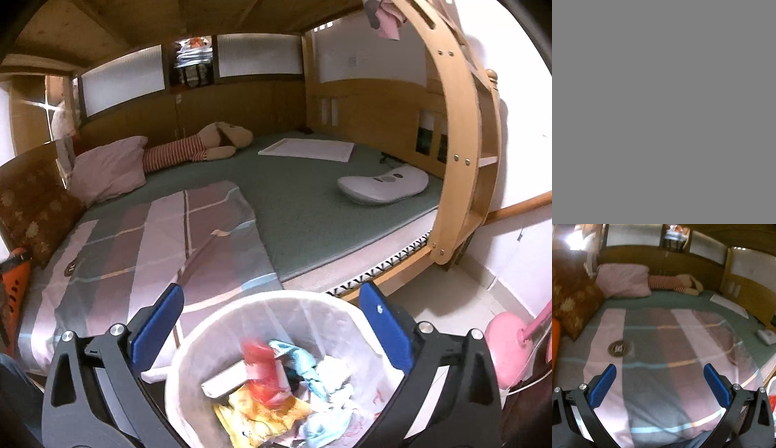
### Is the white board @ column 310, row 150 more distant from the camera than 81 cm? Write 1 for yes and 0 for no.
1

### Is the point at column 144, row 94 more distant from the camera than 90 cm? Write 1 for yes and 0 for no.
1

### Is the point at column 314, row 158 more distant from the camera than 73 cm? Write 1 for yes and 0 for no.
1

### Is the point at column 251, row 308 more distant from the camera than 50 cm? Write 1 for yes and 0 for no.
0

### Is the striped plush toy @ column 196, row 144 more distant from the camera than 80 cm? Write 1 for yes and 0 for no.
1

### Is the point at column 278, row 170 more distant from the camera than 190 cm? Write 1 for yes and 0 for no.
0

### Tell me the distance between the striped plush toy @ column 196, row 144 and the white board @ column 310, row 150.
~67.8 cm

